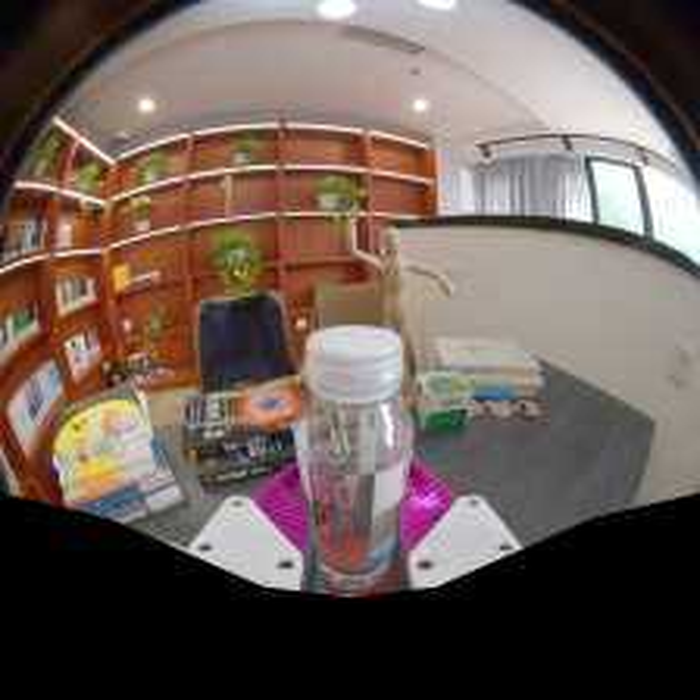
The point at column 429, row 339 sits one hundred twenty-three centimetres from the camera.
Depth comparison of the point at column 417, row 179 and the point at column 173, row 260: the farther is the point at column 417, row 179.
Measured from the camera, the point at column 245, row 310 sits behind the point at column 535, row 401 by forty-three centimetres.
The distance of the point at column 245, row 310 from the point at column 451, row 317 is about eighty centimetres.
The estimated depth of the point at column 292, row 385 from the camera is fifty centimetres.
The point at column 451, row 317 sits one hundred six centimetres from the camera.
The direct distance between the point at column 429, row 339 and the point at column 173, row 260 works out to two hundred thirteen centimetres.
